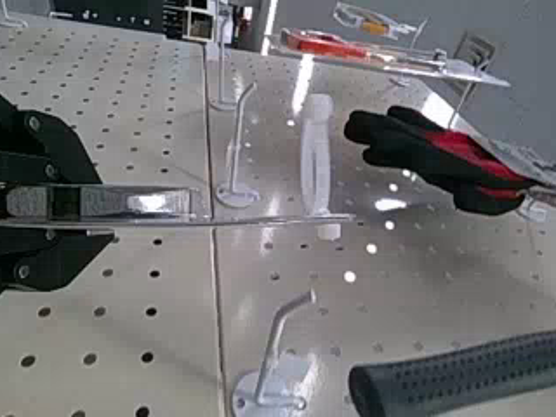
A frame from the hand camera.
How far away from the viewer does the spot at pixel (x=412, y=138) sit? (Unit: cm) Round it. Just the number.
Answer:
28
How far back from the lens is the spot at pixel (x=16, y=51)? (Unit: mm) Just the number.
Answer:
443
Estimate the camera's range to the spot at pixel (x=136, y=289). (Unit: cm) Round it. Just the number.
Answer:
23
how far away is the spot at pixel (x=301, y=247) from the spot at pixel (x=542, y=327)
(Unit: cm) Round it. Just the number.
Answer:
19
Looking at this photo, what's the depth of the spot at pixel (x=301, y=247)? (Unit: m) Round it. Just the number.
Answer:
0.30
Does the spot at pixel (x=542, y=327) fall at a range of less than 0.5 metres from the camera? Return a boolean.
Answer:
True
